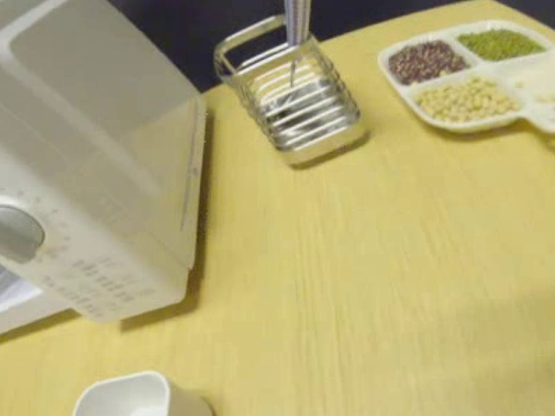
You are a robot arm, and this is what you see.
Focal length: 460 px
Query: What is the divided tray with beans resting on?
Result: A light wooden table
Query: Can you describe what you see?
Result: A light wooden table holds a white microwave, a silver wire utensil holder, a white divided tray of beans and other contents, and a white container near the bottom edge.
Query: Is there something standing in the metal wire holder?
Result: Yes, a utensil
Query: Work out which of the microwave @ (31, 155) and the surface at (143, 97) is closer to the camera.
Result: the microwave @ (31, 155)
